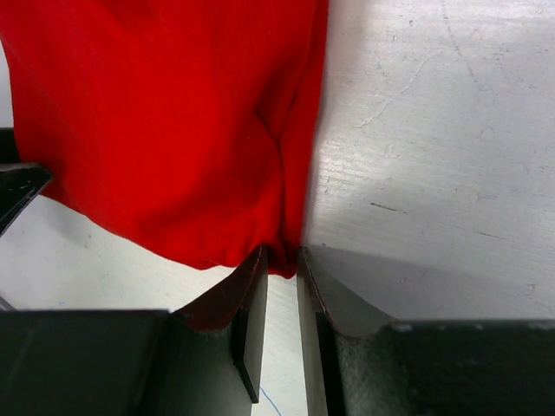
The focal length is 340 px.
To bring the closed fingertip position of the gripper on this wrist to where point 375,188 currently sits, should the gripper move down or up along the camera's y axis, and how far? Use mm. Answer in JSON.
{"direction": "up", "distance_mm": 27}

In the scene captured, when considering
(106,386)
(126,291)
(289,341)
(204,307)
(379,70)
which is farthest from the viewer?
(126,291)

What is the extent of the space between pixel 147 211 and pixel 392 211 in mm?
117

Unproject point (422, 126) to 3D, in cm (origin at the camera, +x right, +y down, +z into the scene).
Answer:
(4.4, -2.8, 10.8)

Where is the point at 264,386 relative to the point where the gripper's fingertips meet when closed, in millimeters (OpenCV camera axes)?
(-10, 83, 48)

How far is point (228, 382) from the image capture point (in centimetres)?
7.3

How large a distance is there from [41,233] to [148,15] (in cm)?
26.2

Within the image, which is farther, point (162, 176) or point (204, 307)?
point (162, 176)

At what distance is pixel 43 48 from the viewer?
19.1 cm

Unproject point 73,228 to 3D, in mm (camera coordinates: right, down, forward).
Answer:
(-169, 12, 270)

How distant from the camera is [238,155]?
0.13 m

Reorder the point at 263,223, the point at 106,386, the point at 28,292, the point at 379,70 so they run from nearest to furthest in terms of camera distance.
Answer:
1. the point at 106,386
2. the point at 379,70
3. the point at 263,223
4. the point at 28,292

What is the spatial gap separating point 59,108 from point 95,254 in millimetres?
113

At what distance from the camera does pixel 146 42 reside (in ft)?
0.47

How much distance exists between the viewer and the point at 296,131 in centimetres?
13.0

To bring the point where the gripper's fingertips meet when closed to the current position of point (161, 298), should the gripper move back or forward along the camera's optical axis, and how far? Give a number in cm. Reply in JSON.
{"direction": "forward", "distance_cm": 8.0}

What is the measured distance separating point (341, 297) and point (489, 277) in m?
0.06

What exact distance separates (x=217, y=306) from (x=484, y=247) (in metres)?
0.09

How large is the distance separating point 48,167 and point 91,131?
0.06 metres

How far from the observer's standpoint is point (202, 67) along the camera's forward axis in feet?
0.41

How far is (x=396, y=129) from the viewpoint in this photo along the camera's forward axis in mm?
113

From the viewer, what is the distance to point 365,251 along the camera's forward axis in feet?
0.44

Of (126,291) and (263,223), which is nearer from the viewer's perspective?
(263,223)

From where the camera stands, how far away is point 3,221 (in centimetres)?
20.5

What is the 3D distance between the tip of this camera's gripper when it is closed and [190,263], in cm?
5.8

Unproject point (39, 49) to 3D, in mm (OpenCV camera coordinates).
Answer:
(-141, -94, 194)
